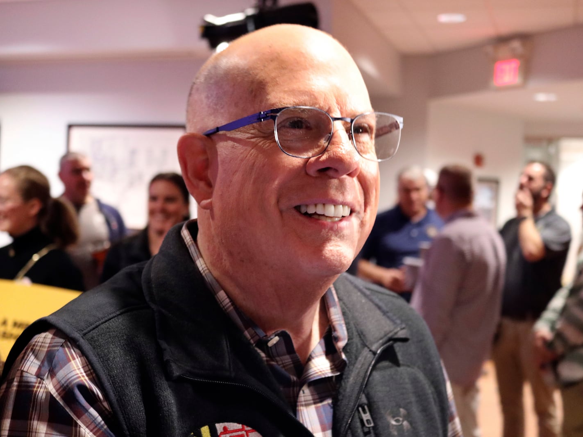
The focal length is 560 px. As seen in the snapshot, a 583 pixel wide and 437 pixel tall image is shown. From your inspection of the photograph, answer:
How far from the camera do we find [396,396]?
1.05 meters

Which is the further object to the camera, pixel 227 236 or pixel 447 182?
pixel 447 182

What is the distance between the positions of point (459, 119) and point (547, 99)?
1346 millimetres

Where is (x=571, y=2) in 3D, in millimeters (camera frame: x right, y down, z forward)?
(1845, -1422, 3705)

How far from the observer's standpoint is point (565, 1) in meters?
3.85

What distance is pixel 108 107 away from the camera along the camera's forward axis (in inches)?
176

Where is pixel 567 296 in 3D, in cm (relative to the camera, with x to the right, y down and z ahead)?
(123, 35, 252)

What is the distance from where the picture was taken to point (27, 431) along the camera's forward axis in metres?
0.79

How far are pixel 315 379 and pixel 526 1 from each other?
3995 mm

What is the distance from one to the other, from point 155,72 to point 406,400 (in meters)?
3.87

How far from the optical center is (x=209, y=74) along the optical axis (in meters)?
1.04

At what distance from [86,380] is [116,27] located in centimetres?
383

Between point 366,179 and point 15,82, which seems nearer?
point 366,179

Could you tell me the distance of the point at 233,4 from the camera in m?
4.04

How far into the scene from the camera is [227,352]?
0.91 m

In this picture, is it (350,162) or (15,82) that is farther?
(15,82)

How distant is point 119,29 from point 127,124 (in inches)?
29.3

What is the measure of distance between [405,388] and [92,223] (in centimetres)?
300

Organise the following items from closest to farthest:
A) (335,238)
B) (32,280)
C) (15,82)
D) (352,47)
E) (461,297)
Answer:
(335,238) < (32,280) < (461,297) < (15,82) < (352,47)

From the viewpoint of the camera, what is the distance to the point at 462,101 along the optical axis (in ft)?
21.3

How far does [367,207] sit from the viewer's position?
105cm

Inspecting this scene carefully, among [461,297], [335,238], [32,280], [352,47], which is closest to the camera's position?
[335,238]

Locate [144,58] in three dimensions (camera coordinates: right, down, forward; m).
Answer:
(-1.15, -1.25, 4.37)
